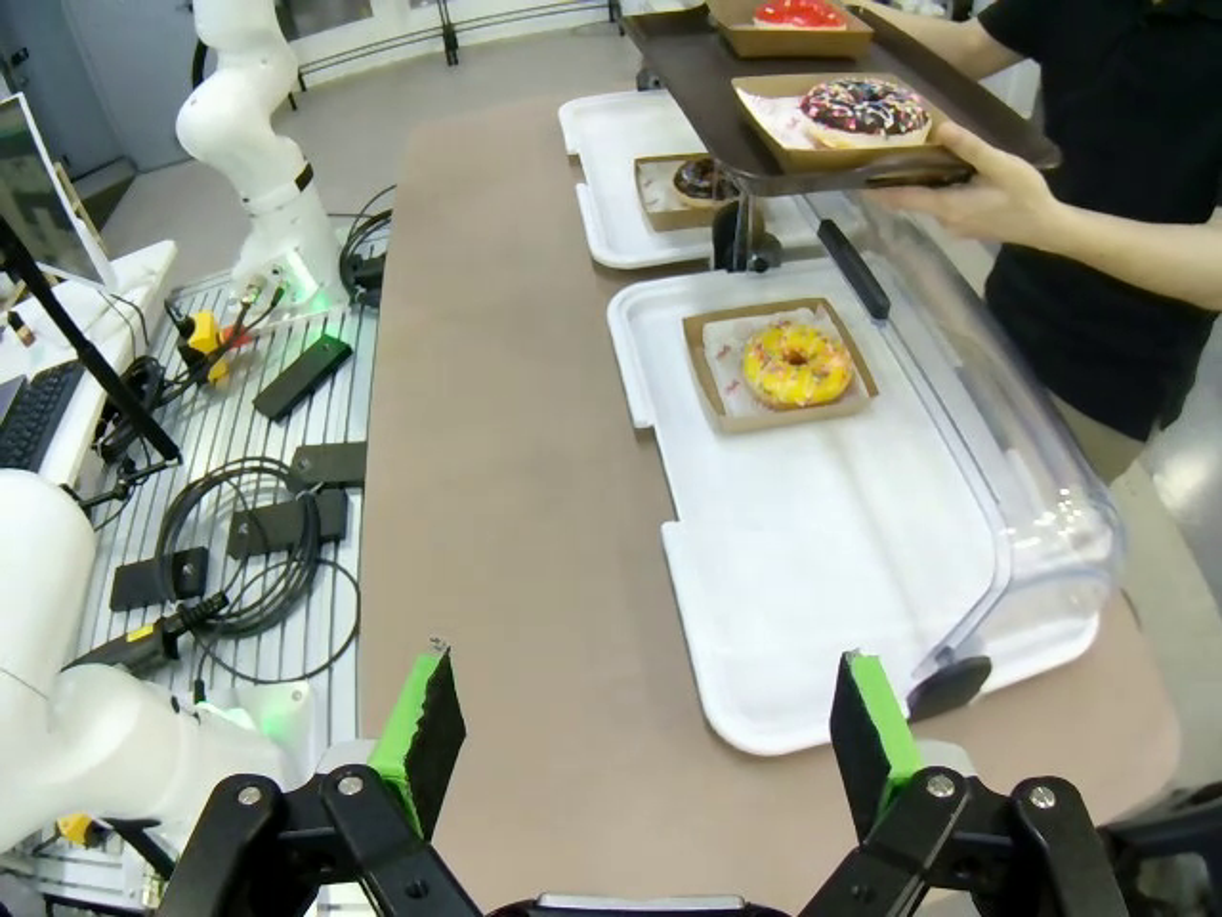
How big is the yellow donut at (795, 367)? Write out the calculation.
Actual size ≈ 9.5 cm
Edges: (743, 365), (852, 365)
Size in pixels = 852 - 743 = 109 px
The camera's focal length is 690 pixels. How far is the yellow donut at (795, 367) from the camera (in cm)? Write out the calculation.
Distance = focal length * actual size / size in pixels = 690 * 9.5 / 109 = 60.1 cm
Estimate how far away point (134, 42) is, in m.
2.673
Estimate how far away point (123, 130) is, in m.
3.109
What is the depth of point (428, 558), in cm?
53.9
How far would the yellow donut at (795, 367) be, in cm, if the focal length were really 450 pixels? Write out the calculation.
Distance = focal length * actual size / size in pixels = 450 * 9.5 / 109 = 39.2 cm
